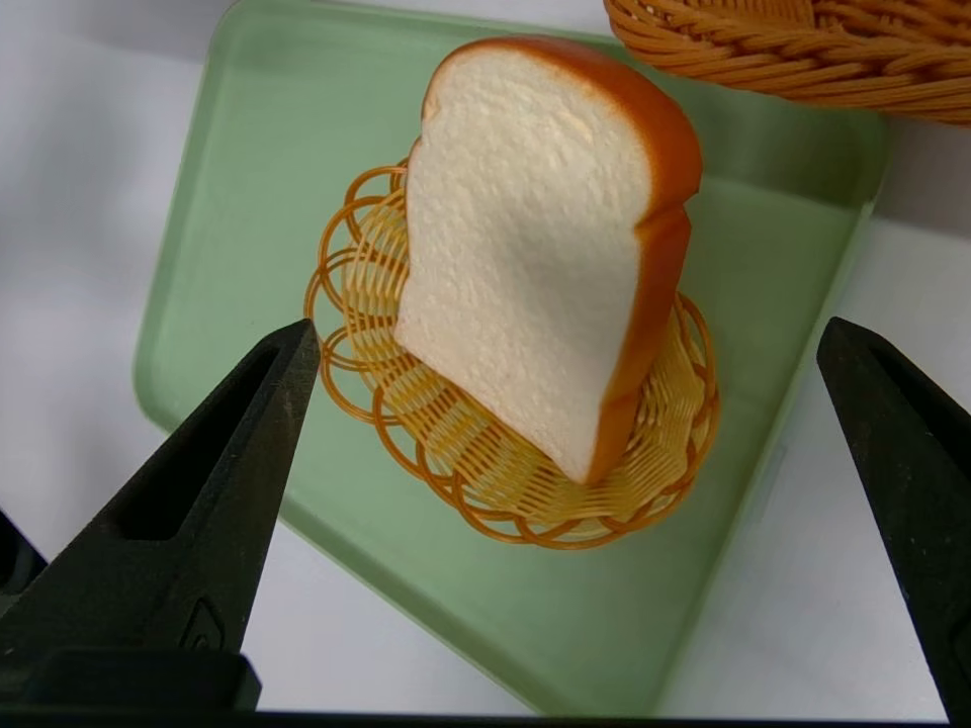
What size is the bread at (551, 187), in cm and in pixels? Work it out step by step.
Actual span ≈ 13.1 cm
Edges: (496, 416), (586, 46)
Span in the image = √((586 - 496)² + (416 - 46)²) = 381 px
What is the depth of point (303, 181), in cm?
36.7
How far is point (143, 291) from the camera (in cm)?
45.1
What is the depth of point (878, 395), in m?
0.10
